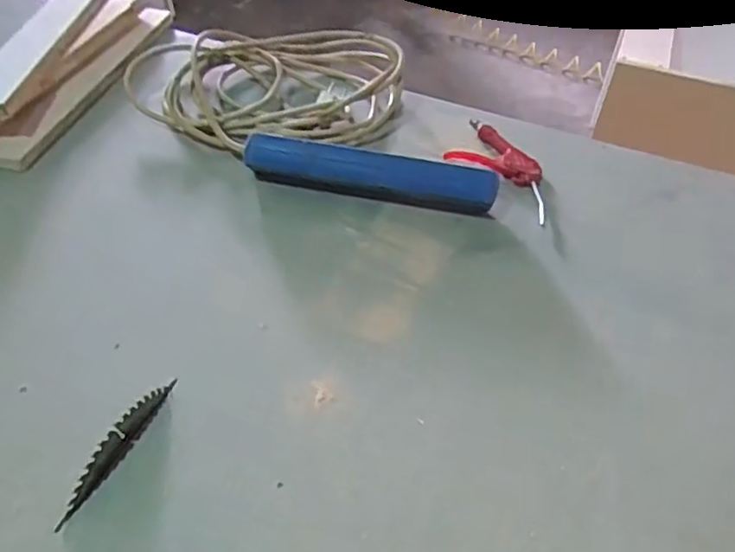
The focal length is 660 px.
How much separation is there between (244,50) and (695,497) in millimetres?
861

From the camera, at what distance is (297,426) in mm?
573

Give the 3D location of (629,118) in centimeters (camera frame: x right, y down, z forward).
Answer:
(53.3, -32.1, 133.6)

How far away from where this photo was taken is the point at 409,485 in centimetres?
53.2

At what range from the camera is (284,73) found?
1.017 meters

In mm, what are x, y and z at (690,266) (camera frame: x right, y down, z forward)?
(381, -11, 777)

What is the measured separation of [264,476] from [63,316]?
0.247 meters

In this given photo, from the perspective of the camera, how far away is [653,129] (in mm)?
1339

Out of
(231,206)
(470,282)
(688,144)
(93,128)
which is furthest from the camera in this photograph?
(688,144)

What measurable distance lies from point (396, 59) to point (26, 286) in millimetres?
584

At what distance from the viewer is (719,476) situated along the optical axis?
560 millimetres

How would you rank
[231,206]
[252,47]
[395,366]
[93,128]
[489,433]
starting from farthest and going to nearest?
[252,47]
[93,128]
[231,206]
[395,366]
[489,433]

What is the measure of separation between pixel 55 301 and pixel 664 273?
2.142ft

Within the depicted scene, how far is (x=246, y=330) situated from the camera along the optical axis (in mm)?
634

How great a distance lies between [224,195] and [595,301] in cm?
45.1

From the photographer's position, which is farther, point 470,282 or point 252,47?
point 252,47

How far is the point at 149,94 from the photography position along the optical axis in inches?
38.67

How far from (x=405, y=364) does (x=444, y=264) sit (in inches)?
6.04

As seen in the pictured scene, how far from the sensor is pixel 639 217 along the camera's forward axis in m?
0.832

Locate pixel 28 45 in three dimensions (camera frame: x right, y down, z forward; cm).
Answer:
(-55.4, -37.7, 107.5)

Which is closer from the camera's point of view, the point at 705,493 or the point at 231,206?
the point at 705,493

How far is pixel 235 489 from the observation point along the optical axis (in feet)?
1.714
